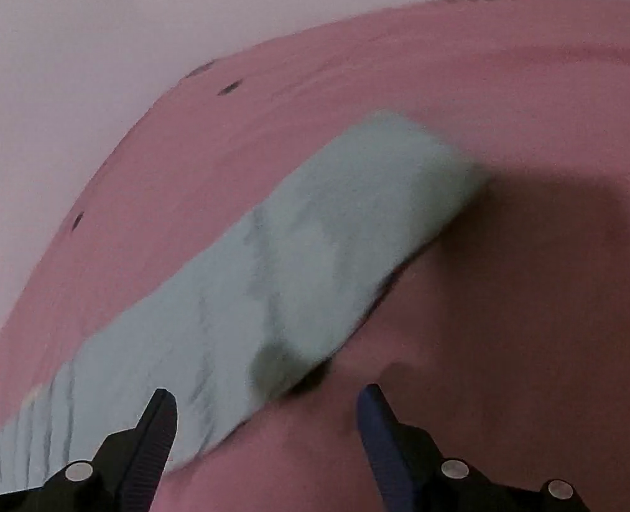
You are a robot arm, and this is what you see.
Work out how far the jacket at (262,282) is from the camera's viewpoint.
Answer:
211 millimetres
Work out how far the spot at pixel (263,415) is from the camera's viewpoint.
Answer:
165 millimetres
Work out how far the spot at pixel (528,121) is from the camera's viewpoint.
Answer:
175 millimetres
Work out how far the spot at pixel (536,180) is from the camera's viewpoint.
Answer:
155 millimetres
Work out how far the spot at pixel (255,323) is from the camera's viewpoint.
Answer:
197 millimetres
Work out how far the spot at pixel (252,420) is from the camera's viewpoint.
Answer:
166 millimetres
